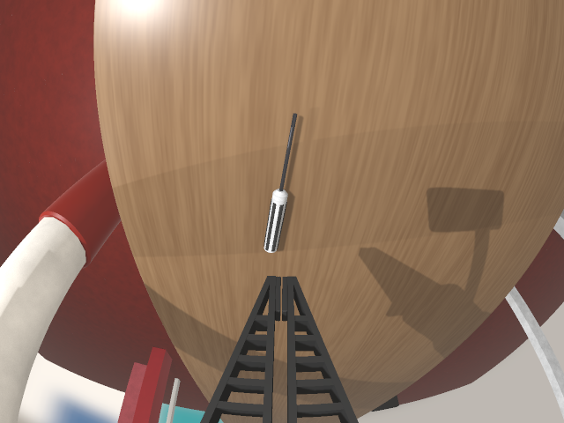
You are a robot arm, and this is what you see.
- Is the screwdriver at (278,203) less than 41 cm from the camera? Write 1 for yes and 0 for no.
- 1
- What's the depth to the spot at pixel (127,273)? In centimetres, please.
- 119 cm.
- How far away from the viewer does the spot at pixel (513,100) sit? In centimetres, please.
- 16 cm.
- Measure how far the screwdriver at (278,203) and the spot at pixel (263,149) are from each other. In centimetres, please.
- 5 cm.
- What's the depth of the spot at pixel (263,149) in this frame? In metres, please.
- 0.19 m.
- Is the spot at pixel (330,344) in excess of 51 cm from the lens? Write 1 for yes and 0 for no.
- 0
